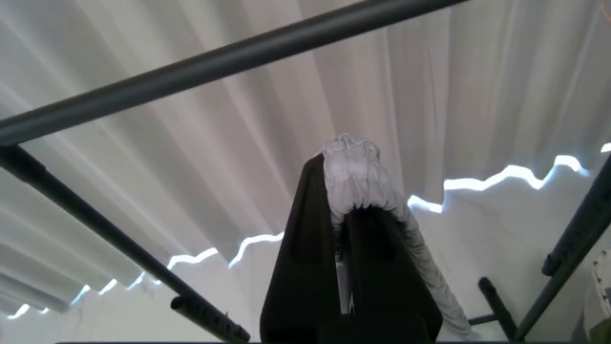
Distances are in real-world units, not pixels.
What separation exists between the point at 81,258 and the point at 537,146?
1.965 meters

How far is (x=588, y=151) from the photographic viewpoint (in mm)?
1265

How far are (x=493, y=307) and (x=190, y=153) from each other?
115.1cm

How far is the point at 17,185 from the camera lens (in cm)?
104.4

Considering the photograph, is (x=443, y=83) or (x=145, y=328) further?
(x=145, y=328)

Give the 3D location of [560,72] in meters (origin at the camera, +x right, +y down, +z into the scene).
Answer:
(0.842, -0.332, 1.017)

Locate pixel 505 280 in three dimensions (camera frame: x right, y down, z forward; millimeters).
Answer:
(709, 382, 1093)

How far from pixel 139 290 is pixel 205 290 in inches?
14.00

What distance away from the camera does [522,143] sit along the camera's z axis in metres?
1.251

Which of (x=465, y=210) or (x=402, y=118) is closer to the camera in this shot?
(x=402, y=118)

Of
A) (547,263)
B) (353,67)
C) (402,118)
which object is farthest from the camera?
(402,118)

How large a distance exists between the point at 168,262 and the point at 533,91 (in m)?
1.662

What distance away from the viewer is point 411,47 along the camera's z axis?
2.985 feet

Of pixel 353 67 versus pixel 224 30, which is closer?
pixel 224 30

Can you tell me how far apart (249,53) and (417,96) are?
2.976 feet

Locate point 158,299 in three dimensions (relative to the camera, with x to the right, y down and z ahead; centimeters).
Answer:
(-66.9, 57.6, 139.5)

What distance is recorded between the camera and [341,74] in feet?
3.100

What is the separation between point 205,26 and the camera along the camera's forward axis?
793 millimetres

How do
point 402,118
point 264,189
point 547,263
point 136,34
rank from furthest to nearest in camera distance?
point 264,189 > point 402,118 > point 136,34 > point 547,263

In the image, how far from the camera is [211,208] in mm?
1267

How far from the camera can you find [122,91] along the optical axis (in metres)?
0.246

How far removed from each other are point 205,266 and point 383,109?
105.4cm

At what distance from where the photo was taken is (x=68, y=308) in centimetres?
149.0
